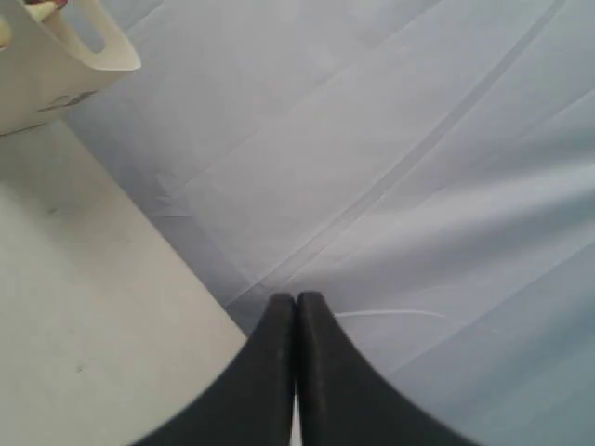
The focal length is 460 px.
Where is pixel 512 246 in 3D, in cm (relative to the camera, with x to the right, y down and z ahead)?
(37.2, 7.4, 79.3)

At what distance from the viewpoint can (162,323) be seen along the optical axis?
53.8 cm

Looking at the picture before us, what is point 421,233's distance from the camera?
79.5 centimetres

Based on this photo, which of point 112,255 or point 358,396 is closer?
point 358,396

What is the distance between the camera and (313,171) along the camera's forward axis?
2.556ft

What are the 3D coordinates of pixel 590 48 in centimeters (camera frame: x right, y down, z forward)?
(46.3, -24.3, 72.5)

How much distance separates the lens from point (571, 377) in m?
0.838

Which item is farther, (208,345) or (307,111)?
(307,111)

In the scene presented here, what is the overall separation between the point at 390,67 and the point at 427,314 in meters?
0.435

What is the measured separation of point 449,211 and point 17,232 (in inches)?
24.90

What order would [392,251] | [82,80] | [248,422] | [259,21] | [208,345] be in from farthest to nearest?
[392,251]
[259,21]
[208,345]
[82,80]
[248,422]

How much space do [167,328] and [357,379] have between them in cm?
50.5

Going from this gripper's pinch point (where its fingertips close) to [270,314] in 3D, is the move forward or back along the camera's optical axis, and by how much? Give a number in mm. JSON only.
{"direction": "back", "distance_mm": 18}

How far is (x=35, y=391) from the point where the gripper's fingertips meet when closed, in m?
0.306

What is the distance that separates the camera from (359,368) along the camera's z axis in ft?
0.263

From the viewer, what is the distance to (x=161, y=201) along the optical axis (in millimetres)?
796

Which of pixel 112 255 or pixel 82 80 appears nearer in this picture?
pixel 82 80

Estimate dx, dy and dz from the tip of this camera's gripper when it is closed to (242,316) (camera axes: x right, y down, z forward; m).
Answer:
(-0.100, 0.173, 0.721)

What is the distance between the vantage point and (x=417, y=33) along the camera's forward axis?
72.8cm

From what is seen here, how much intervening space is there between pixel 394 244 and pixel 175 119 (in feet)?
1.415

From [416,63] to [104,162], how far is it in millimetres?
543

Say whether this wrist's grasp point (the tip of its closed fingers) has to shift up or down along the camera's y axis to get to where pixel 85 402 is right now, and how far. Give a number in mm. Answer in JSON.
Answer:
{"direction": "down", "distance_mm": 126}

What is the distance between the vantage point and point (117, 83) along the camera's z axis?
75.1cm

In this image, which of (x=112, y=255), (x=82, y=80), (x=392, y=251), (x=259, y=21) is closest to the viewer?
(x=82, y=80)

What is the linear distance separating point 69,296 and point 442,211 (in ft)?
1.929

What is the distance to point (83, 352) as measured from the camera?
15.79 inches

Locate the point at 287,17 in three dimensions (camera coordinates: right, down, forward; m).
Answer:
(-0.013, -0.294, 0.725)
